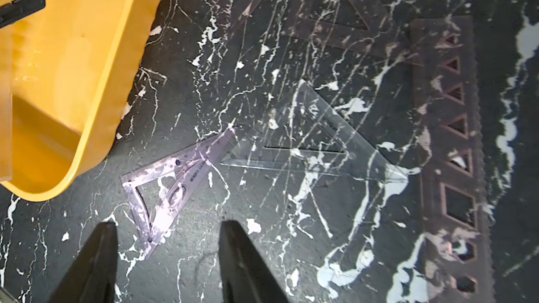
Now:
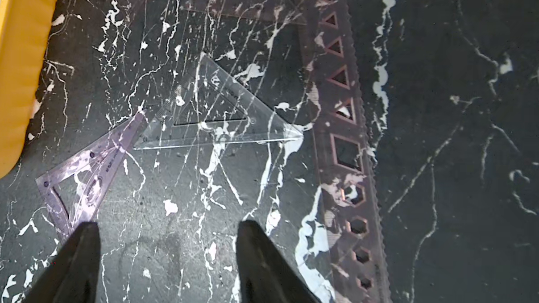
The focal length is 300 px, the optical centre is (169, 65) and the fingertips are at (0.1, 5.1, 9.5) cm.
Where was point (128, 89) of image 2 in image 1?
[220, 105]
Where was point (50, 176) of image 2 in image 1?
[134, 176]
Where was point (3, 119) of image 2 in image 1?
[103, 117]
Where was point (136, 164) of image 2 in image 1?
[221, 179]
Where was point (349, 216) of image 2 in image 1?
[455, 271]
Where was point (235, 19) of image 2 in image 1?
[341, 51]
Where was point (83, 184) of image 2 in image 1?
[166, 189]
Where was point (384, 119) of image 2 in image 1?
[508, 177]
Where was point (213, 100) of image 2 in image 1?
[309, 129]
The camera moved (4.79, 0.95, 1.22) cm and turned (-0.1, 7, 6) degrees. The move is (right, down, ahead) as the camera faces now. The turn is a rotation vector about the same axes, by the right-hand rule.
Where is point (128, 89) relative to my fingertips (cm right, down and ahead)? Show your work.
In image 1: (220, 105)
Lens distortion: small
Corrected for the turn = (220, 105) rotated by (0.1, -7, -6) degrees = (187, 100)
Shift in x = 187 - 128 = 59 px
Pixels from centre = 187 - 169 = 18 px
Depth = (focal length * move right - pixels from centre * move ahead) / shift = (300 * 4.79 - 18 * 1.22) / 59 = (1437 - 21.96) / 59 = 1415.04 / 59 = 24.0 cm
Right of the camera ≈ -3.2 cm
Down from the camera ≈ 1.8 cm
From the fingertips = (right, down, depth) - fingertips = (-3.2, 1.8, 24.0) - (0.1, 5.1, 9.5) = (-3.3, -3.3, 14.5) cm
Between the fingers? no
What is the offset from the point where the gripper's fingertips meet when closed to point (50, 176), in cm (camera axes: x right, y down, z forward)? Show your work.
In image 1: (134, 176)
Lens distortion: small
Corrected for the turn = (134, 176) rotated by (0.1, -7, -6) degrees = (108, 183)
Shift in x = 108 - 50 = 58 px
Pixels from centre = 108 - 169 = -61 px
Depth = (focal length * move right - pixels from centre * move ahead) / shift = (300 * 4.79 - (-61) * 1.22) / 58 = (1437 - (-74.42)) / 58 = 1511.42 / 58 = 26.1 cm
Right of the camera ≈ -10.3 cm
Down from the camera ≈ 9.0 cm
From the fingertips = (right, down, depth) - fingertips = (-10.3, 9.0, 26.1) - (0.1, 5.1, 9.5) = (-10.4, 3.9, 16.6) cm
Between the fingers? no
